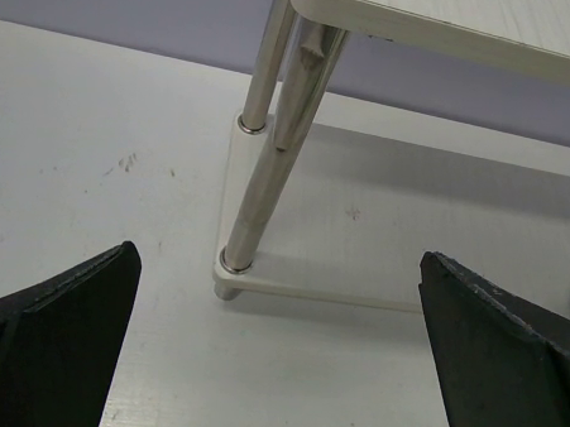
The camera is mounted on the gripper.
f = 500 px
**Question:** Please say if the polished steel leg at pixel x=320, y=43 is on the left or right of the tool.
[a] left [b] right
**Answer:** b

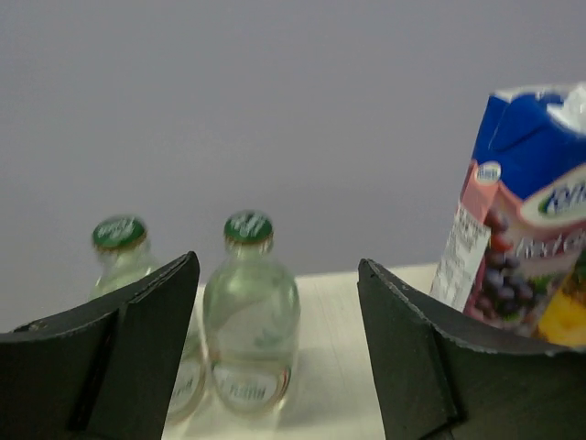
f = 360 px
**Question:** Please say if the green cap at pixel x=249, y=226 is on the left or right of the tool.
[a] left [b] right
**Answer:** a

